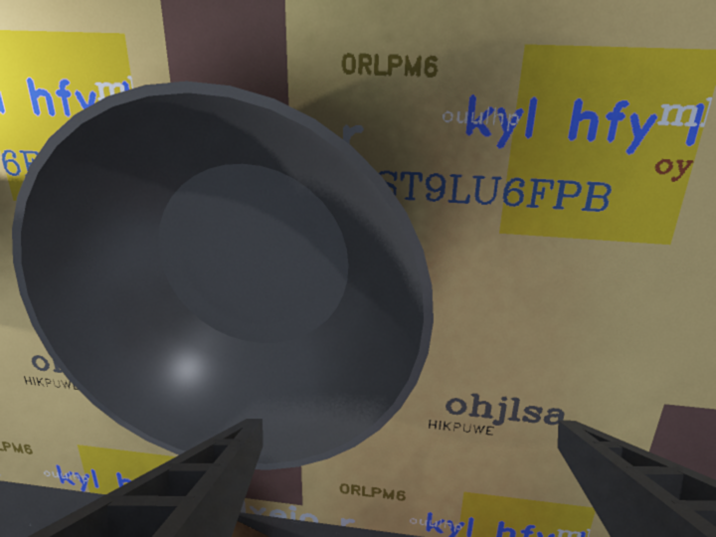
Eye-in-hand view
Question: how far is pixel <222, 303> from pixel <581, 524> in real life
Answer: 0.187 metres.

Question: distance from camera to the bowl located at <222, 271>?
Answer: 0.216 metres.

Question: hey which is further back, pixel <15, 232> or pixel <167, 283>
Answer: Pixel <167, 283>.

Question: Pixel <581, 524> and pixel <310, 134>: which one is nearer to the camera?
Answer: Pixel <310, 134>.

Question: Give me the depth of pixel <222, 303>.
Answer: 0.222 metres.

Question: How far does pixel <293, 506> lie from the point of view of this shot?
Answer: 0.272 metres.

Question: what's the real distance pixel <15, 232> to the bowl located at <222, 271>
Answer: 0.070 metres.

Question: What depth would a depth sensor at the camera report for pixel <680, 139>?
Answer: 0.176 metres.

